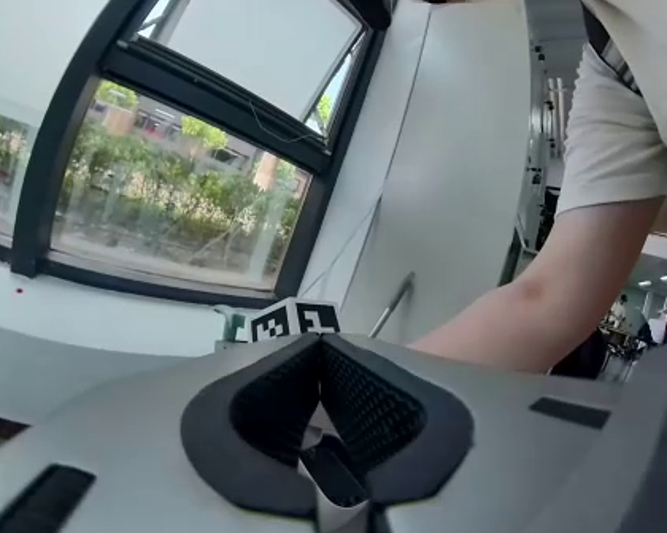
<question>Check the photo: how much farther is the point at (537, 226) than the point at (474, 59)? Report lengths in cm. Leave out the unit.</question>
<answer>21.0</answer>
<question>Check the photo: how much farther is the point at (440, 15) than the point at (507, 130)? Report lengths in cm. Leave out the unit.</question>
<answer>12.7</answer>
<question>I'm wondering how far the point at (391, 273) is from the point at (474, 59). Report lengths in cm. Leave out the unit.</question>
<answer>76.6</answer>
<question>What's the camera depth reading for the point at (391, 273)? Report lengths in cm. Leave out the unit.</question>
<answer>71.6</answer>
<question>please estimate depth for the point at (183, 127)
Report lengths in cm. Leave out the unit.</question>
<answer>62.2</answer>
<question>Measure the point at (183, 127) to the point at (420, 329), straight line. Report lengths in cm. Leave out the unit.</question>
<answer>96.1</answer>
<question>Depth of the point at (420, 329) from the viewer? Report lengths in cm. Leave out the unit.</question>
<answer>63.0</answer>
